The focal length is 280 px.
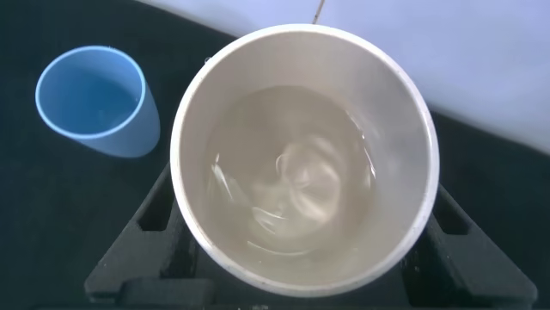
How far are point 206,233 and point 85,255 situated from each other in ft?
0.894

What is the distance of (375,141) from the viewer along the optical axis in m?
0.102

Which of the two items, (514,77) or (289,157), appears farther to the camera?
(514,77)

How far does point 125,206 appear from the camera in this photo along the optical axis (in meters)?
0.288

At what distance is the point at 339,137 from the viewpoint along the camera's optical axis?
113mm

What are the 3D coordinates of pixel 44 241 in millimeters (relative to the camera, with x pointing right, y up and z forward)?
(-222, -81, 268)

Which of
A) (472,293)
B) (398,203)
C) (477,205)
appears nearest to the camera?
(472,293)

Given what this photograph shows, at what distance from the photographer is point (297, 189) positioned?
11.5 cm

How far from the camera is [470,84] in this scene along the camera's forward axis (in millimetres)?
329

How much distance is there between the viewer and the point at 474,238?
0.242ft

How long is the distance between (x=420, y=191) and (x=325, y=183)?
43mm

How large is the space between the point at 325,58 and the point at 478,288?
0.247 ft

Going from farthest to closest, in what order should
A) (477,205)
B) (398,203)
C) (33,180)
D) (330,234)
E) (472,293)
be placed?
(477,205)
(33,180)
(330,234)
(398,203)
(472,293)

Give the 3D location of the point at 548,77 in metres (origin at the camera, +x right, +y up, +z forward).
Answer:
(0.289, 0.084, 0.290)

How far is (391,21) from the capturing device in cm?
29.5

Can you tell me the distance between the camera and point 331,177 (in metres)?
0.115

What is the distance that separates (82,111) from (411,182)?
28.7 cm

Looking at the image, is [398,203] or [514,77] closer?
[398,203]

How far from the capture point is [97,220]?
28.0 centimetres

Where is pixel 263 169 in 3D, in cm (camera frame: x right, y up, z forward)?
(-0.4, -0.5, 11.5)

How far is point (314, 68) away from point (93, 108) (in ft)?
0.864

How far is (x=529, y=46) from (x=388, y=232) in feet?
1.031
